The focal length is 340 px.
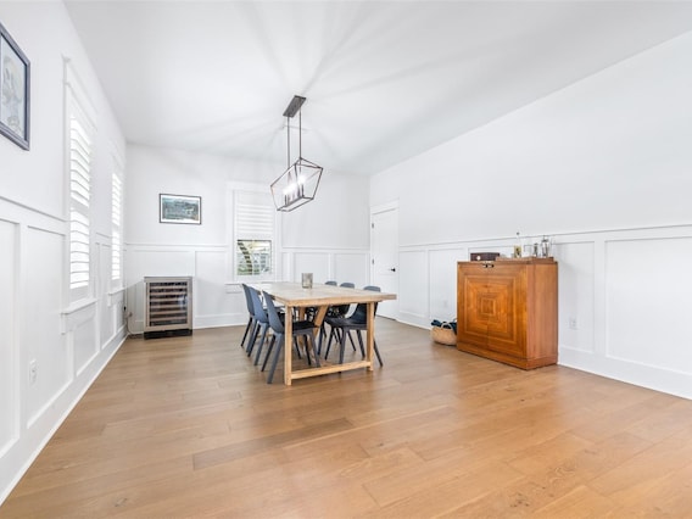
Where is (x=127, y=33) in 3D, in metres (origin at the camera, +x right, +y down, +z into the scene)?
(-1.66, -1.72, 2.66)

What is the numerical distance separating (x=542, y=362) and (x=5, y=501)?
3802 mm

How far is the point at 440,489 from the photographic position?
1518 millimetres

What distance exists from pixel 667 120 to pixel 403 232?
3.61 meters

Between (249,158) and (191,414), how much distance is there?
14.4 ft

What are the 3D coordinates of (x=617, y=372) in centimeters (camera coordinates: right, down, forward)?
(241, 100, 289)

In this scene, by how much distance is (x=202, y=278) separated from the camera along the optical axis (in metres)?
5.47

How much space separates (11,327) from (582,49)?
4173 millimetres

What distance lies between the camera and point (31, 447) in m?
1.81

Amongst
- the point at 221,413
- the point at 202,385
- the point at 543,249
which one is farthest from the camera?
the point at 543,249

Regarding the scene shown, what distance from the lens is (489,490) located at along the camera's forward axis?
4.94ft

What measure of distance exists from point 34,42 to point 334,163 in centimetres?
429

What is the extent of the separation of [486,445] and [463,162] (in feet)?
12.0

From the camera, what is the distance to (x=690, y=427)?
203cm

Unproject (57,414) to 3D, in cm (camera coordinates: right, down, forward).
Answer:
(-179, 97, 219)

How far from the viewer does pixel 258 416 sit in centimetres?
229

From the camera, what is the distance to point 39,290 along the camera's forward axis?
1.95 m

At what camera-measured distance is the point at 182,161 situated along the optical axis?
537 centimetres

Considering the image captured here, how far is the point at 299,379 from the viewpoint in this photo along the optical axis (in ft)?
9.89

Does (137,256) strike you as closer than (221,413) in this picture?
No

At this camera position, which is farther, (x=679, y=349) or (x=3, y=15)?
(x=679, y=349)

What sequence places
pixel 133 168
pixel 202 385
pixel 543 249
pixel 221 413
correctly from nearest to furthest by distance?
pixel 221 413 < pixel 202 385 < pixel 543 249 < pixel 133 168
